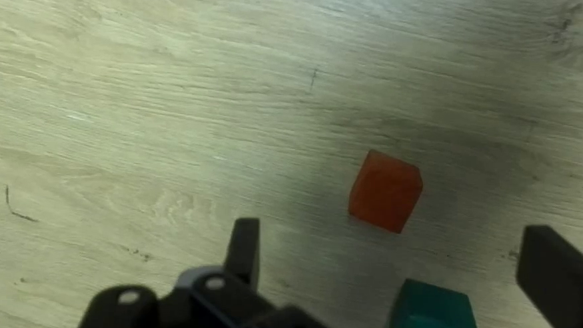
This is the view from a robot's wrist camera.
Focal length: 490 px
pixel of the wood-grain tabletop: (78, 106)
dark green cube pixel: (435, 315)
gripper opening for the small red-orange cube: 4.5 centimetres
